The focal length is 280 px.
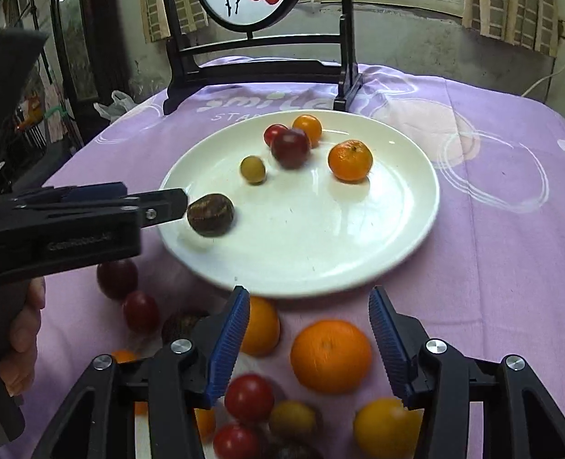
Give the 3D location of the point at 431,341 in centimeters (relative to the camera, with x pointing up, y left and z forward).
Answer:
(-3.5, -4.5, 7.4)

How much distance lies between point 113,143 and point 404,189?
1.544ft

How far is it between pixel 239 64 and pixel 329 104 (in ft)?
0.66

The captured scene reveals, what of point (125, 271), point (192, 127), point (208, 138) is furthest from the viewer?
point (192, 127)

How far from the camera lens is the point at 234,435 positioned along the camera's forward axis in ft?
0.39

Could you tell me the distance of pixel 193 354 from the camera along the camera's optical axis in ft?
0.25

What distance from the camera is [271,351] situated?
0.570ft

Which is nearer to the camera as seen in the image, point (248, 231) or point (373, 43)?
point (248, 231)

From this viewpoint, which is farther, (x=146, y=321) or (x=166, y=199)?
(x=146, y=321)

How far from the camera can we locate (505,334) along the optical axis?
5.60 inches

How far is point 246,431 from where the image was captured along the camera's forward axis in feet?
0.40

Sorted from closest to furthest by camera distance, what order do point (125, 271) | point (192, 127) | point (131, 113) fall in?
1. point (125, 271)
2. point (192, 127)
3. point (131, 113)

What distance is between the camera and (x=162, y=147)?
377 millimetres

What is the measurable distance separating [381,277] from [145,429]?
0.21m

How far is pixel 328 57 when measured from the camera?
937 mm

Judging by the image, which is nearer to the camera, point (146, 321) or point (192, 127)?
point (146, 321)

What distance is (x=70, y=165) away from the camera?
1.313 ft

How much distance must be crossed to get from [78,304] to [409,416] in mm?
284

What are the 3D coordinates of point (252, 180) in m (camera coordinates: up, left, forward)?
(0.049, 0.030, 0.278)

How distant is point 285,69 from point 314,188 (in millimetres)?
283

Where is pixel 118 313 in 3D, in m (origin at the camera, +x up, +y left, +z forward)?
(-0.073, 0.143, 0.207)

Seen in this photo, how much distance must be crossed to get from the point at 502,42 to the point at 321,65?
0.79 meters

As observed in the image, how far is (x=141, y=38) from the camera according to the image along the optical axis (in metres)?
1.12
